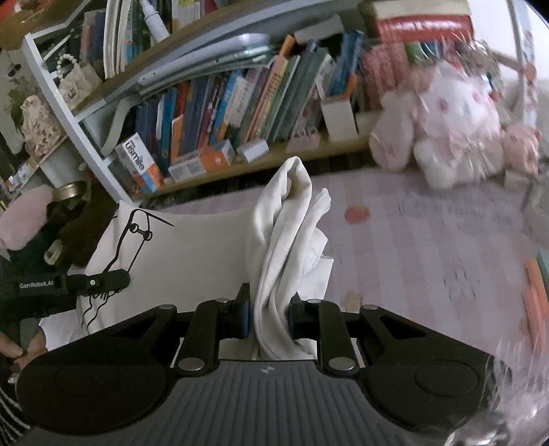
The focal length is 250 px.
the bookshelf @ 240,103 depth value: 47 cm
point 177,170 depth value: 53 cm
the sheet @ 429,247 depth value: 26 cm
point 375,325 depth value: 7 cm
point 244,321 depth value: 9 cm
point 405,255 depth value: 27 cm
